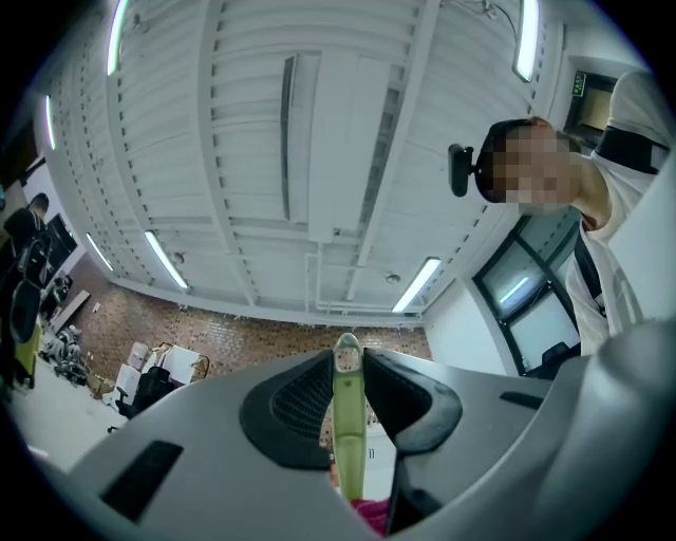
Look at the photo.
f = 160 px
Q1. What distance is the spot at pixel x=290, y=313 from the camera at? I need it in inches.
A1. The depth is 113.3 inches.

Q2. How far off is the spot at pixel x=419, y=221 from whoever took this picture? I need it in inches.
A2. 73.9 inches, roughly.

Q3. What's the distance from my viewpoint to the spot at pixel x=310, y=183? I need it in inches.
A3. Approximately 48.3 inches.

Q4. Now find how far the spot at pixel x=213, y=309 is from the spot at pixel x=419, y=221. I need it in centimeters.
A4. I get 383.9 centimeters.

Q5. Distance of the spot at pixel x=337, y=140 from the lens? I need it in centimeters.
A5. Approximately 100.6 centimeters.

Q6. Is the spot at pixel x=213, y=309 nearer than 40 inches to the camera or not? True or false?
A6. False

